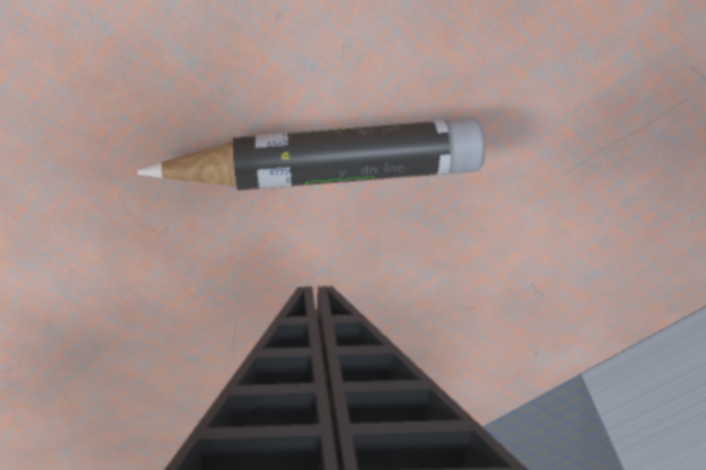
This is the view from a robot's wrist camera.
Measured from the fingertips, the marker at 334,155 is 5.6 cm away.
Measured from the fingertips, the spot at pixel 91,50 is 9.2 cm away.
